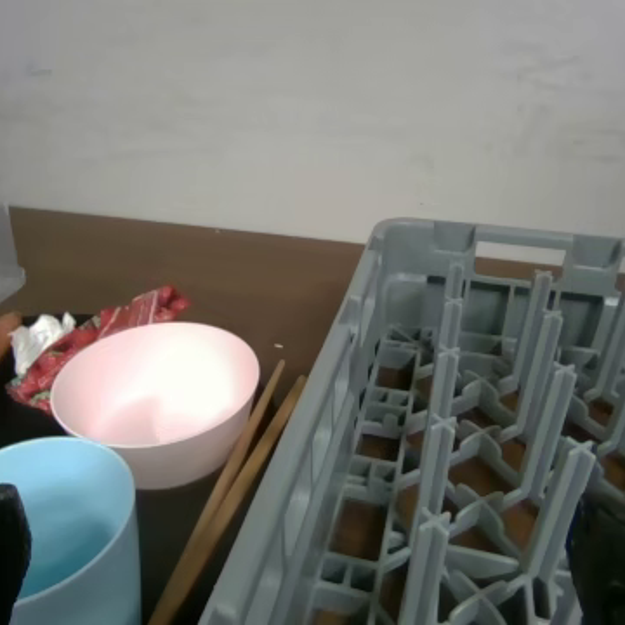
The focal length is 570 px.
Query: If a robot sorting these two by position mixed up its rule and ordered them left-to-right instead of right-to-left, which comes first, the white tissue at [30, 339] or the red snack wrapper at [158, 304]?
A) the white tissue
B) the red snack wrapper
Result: A
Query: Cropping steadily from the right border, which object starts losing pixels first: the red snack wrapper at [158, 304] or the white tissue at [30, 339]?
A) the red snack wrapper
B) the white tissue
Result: A
